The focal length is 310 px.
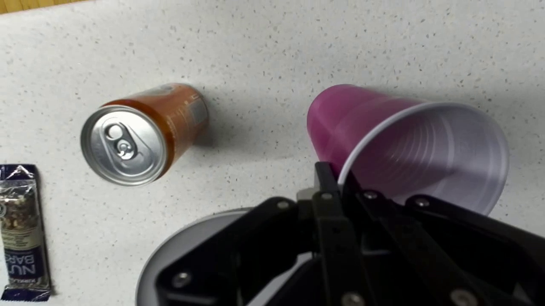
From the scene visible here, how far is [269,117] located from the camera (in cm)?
29.0

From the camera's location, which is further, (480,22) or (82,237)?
(82,237)

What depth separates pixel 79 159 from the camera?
30.8 centimetres

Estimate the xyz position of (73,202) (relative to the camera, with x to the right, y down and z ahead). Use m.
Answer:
(-0.208, 0.051, 0.323)

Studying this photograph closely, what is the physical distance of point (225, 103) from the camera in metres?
0.287

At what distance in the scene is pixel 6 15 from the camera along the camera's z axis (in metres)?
0.270

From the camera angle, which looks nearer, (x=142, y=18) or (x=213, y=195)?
(x=142, y=18)

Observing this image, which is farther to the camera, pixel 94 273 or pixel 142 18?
pixel 94 273

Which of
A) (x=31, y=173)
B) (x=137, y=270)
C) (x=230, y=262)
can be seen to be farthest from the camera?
(x=137, y=270)

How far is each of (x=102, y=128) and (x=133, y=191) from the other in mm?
143

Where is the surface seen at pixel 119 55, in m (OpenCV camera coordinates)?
(-0.138, -0.087, 0.277)

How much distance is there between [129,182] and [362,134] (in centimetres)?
14.8

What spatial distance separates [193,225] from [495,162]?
252mm

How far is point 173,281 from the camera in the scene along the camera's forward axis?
0.277 ft

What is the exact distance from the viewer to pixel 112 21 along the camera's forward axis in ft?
0.881

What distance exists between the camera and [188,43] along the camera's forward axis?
10.72 inches

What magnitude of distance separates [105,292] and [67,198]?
0.120 metres

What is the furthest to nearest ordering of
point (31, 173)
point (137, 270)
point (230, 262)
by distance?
1. point (137, 270)
2. point (31, 173)
3. point (230, 262)

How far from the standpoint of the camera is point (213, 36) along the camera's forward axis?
270 mm

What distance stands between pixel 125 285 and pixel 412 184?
32.8cm

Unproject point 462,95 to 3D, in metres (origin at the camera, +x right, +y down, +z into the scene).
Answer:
(0.167, -0.052, 0.278)

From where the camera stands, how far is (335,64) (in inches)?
10.79

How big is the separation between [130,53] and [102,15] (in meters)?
0.037
